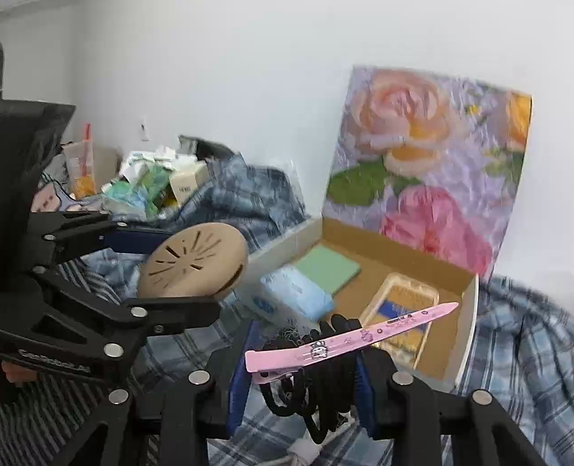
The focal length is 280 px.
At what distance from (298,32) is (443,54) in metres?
0.28

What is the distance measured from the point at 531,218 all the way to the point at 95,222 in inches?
20.85

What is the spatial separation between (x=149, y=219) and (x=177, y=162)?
0.18 meters

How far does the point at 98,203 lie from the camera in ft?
1.61

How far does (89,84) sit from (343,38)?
1870mm

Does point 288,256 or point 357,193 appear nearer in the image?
point 288,256

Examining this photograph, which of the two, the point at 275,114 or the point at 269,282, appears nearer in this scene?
the point at 269,282

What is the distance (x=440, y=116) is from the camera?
1.070 ft

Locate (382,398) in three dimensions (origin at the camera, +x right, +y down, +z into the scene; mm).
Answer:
(28, 48, 66)

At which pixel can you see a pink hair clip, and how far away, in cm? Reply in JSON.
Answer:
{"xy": [351, 337], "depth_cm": 9.9}

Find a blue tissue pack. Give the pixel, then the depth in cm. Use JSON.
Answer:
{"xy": [293, 296], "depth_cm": 26.9}

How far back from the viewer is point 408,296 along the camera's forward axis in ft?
0.90

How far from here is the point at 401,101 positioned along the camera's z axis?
360 mm

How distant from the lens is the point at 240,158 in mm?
571

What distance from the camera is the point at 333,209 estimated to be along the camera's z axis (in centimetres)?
45.7

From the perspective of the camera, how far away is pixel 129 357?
8.7cm

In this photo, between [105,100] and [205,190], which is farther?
[105,100]

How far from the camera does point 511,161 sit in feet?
0.88

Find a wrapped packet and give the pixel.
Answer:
(400, 310)

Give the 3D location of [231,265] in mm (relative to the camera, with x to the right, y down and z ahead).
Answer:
(-31, 18, 151)
